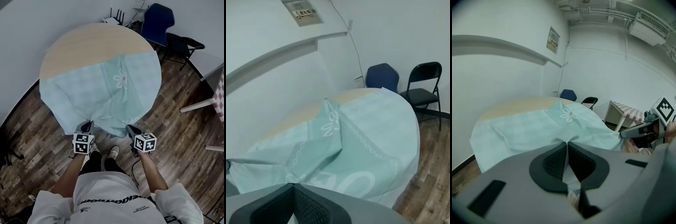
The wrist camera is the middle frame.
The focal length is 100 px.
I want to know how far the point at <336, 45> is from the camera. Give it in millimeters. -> 1527 mm.
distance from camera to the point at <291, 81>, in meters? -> 1.206 m.
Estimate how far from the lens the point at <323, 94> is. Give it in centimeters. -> 153.0 cm.
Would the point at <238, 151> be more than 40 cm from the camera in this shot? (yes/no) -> Yes.
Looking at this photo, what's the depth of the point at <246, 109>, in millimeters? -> 840 mm.
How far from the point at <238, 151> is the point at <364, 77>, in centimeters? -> 224.1 cm.
